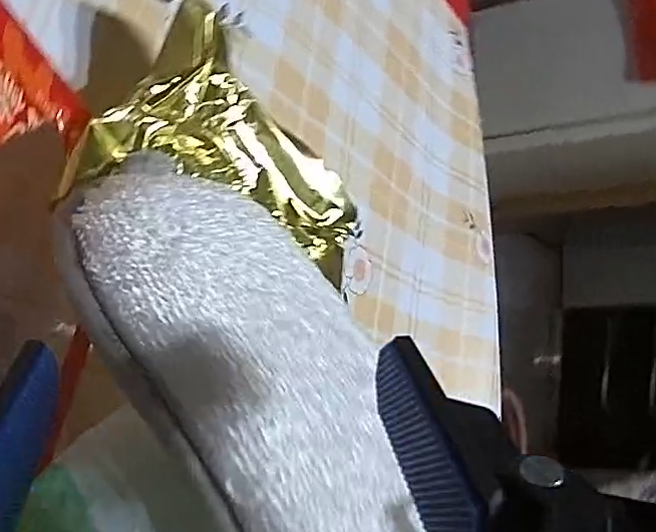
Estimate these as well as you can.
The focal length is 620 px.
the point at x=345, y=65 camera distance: 38.8 cm
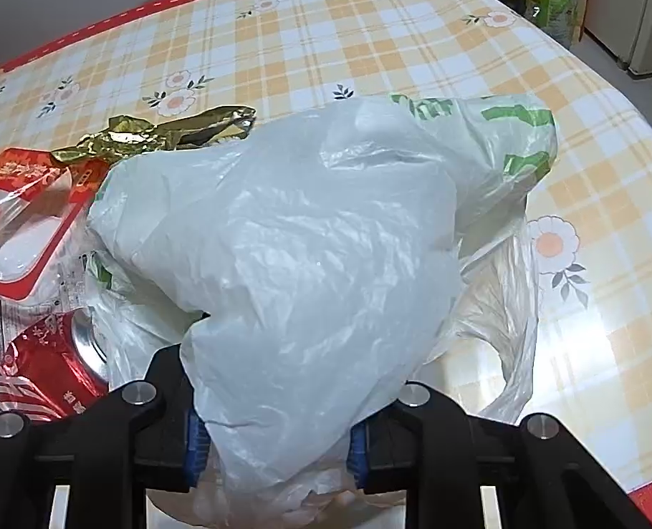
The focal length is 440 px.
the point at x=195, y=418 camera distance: 7.6 cm
